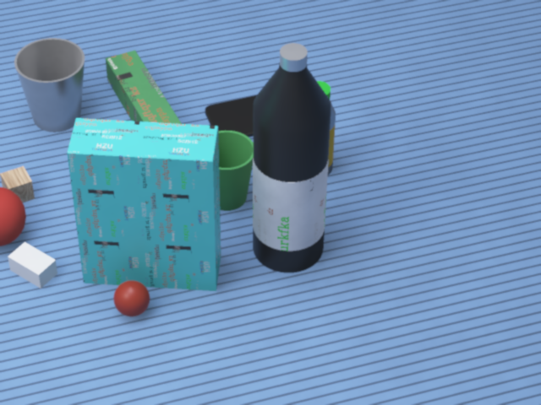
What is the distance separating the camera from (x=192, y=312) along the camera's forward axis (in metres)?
1.670

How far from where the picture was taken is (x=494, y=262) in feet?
5.681

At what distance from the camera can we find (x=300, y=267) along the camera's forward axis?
1.712m

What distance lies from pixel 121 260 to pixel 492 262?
1.493 feet

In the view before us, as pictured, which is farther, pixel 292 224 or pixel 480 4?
pixel 480 4

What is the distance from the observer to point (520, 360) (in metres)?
1.624

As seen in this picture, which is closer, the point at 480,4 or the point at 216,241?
the point at 216,241

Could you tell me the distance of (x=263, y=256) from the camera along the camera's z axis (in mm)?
1714

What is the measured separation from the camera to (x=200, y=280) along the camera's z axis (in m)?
1.681

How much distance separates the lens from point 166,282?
5.538 feet

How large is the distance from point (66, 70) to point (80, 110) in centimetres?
5.8

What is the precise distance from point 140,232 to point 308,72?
0.275m

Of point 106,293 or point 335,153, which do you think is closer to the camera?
point 106,293

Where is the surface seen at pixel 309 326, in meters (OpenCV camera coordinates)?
(0.046, 0.146, 1.657)

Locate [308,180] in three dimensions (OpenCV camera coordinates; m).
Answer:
(0.044, -0.025, 1.611)

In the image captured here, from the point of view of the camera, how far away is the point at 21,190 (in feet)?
5.843

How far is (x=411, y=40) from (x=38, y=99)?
55.5cm
